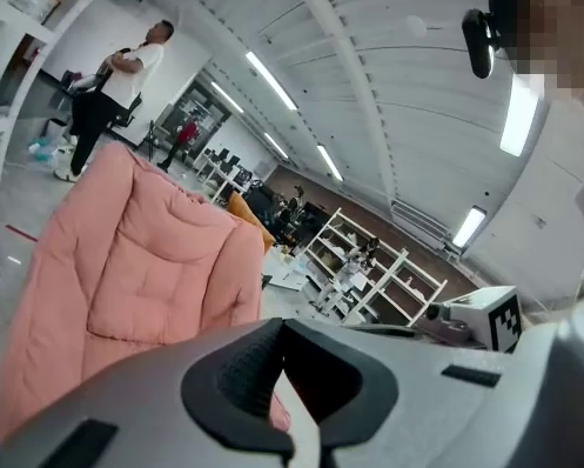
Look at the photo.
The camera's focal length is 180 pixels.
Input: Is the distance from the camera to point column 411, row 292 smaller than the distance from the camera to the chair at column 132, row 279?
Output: no
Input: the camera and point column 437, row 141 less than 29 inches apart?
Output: no
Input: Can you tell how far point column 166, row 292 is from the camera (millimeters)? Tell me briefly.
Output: From where the picture was taken, point column 166, row 292 is about 478 millimeters away.
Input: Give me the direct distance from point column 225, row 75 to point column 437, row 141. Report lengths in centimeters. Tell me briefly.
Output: The distance separating point column 225, row 75 and point column 437, row 141 is roughly 490.7 centimeters.
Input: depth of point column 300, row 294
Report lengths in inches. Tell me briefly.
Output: Point column 300, row 294 has a depth from the camera of 123.1 inches.
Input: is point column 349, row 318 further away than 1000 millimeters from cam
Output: yes
